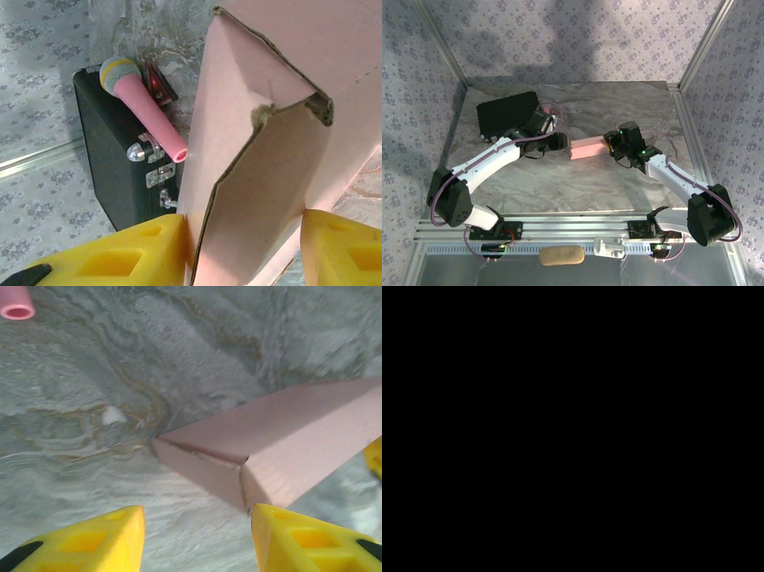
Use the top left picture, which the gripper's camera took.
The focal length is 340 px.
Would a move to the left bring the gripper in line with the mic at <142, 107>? yes
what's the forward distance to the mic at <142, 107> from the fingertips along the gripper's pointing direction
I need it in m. 0.294 m
